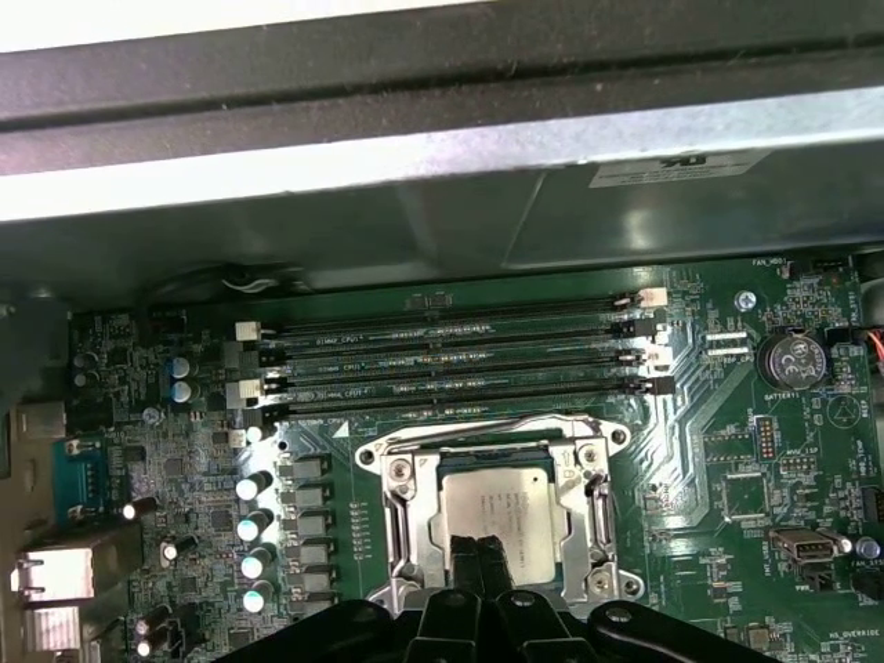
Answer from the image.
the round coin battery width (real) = 0.023m
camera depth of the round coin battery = 0.197m
